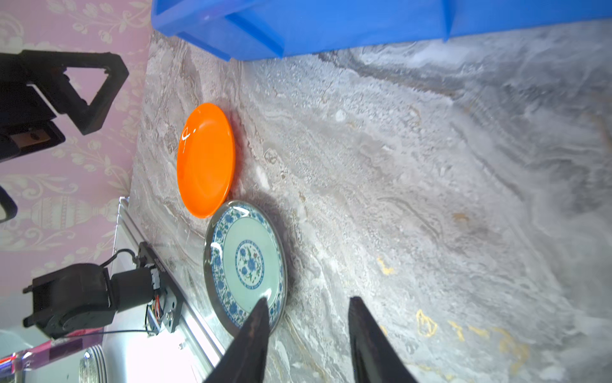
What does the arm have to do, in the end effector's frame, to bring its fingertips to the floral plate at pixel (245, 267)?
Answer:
left: 0.074 m, down: 0.114 m and forward: 0.132 m
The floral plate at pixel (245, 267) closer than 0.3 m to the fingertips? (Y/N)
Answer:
Y
